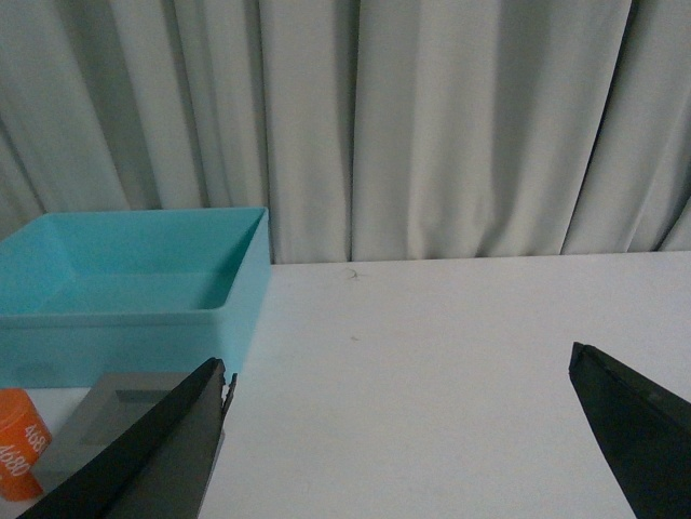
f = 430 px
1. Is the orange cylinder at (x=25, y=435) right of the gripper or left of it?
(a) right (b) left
b
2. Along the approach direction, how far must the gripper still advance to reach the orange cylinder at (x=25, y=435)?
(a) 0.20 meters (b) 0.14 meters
b
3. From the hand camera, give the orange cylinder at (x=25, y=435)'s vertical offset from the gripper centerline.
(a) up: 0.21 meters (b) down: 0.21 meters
b
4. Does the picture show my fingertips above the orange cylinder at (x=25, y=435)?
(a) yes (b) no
a
